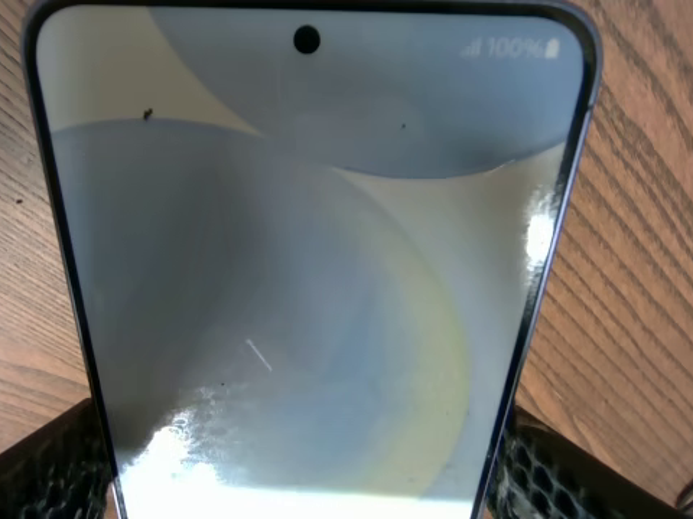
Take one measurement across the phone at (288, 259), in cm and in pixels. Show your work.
True span ≈ 7.3 cm
Edge pixels: (64, 259), (549, 259)
Apparent span = 549 − 64 = 485 px
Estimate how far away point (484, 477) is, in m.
0.086
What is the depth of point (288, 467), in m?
0.088
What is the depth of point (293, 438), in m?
0.085
